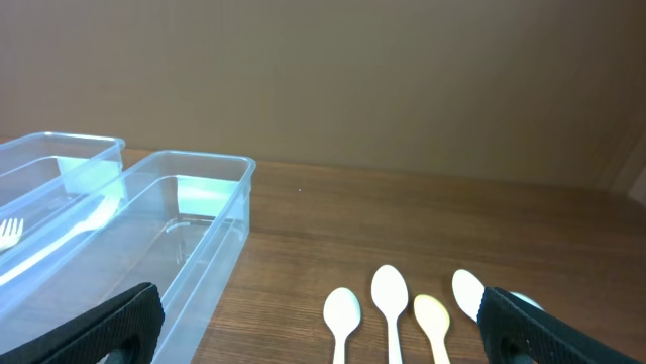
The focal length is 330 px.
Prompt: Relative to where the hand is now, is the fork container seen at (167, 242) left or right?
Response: Left

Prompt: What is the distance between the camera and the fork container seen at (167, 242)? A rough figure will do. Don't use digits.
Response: Forty centimetres

